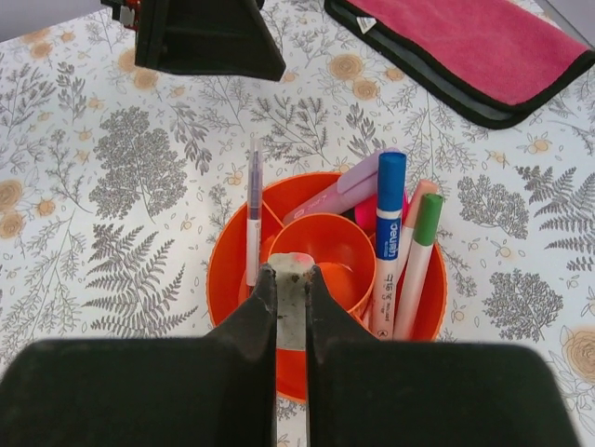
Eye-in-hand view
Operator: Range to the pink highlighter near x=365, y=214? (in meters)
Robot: Around 0.239 m.
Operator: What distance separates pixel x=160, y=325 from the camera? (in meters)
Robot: Around 0.322 m.
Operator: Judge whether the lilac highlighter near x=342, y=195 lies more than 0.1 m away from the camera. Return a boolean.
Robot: True
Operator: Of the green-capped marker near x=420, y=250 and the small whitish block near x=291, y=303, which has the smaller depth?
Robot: The small whitish block.
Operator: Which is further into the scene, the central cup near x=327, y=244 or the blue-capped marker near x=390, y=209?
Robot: The central cup.
